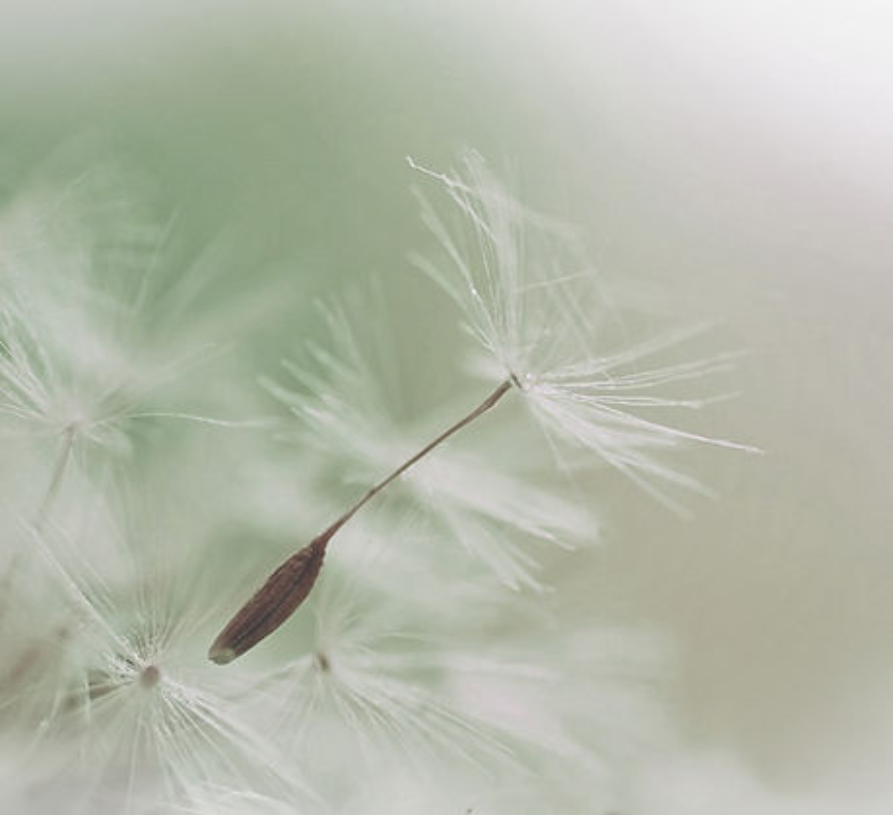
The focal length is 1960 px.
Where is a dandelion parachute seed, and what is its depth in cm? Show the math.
Location: (309, 561)
Opposite edges: (212, 658), (507, 379)
Size in pixels = sqrt((507 - 212)**2 + (658 - 379)**2) = 406 px
Real size ~ 1.0 cm
Depth = focal length * real size / size in pixels = 1960 * 1.0 / 406 = 4.8 cm
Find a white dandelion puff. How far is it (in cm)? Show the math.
Location: (560, 328)
Opposite edges: (412, 162), (692, 488)
Size in pixels = sqrt((692 - 412)**2 + (488 - 162)**2) = 430 px
Real size ~ 1.3 cm
Depth = focal length * real size / size in pixels = 1960 * 1.3 / 430 = 5.9 cm
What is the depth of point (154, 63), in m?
0.07
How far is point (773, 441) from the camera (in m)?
0.07
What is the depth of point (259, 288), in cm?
6.0
